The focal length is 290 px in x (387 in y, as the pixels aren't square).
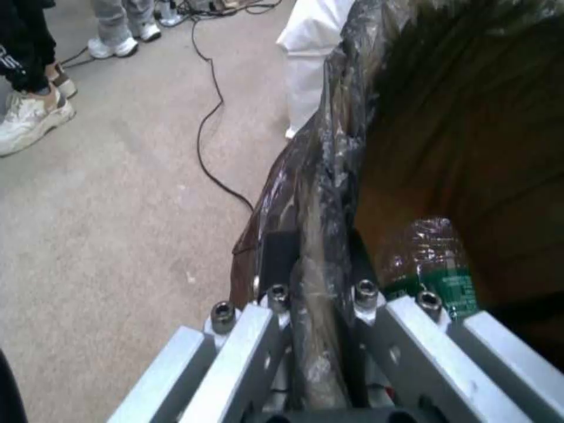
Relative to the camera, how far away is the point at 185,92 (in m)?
1.200

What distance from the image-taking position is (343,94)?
0.136 metres

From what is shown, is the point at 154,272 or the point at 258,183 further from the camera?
the point at 258,183

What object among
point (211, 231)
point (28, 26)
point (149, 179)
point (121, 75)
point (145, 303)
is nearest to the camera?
point (145, 303)

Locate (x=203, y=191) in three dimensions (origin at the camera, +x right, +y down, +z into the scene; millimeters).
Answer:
(-224, -44, 829)

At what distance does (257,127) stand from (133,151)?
0.426 metres

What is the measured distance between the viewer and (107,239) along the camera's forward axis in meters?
0.752

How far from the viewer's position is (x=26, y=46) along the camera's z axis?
999 millimetres

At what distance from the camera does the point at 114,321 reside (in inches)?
24.11

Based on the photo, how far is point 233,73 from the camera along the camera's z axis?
127.0 cm

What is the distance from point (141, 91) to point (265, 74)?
537 millimetres

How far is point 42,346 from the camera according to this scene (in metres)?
0.587

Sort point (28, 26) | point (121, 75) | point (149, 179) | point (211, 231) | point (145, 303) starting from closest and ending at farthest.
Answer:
1. point (145, 303)
2. point (211, 231)
3. point (149, 179)
4. point (28, 26)
5. point (121, 75)

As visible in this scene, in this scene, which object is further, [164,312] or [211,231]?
[211,231]

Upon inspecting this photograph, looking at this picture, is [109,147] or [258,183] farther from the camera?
[109,147]

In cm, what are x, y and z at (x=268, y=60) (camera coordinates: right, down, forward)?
(-6.2, -51.8, 131.5)

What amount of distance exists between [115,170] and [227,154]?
362 mm

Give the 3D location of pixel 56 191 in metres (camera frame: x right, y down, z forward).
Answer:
(-0.694, -0.047, 0.880)

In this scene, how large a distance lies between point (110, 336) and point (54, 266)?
0.849 ft

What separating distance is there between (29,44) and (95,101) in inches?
9.78

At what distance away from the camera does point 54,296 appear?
657mm

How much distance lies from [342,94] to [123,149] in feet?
3.397

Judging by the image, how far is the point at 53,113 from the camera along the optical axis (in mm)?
1099
